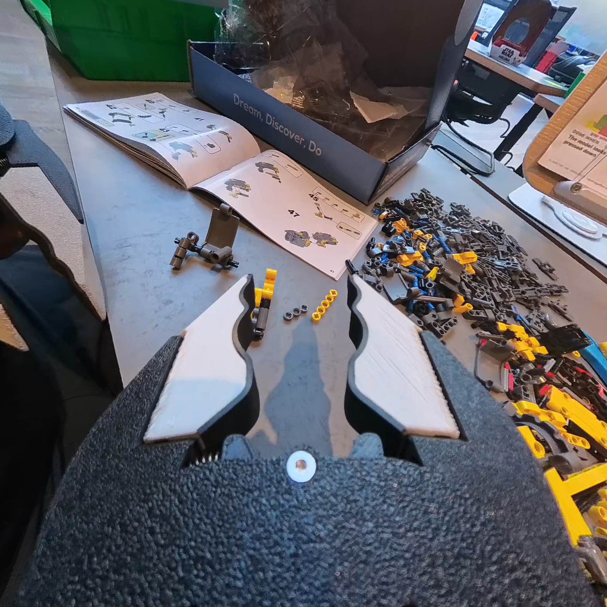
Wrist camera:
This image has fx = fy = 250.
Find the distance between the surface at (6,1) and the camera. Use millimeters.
2193 millimeters
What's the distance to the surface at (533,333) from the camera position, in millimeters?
258 millimeters
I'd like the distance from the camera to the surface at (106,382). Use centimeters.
26.1 centimeters
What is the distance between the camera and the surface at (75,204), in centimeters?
16.6 centimeters
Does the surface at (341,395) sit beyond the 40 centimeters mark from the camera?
no
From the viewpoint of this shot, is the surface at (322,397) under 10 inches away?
yes
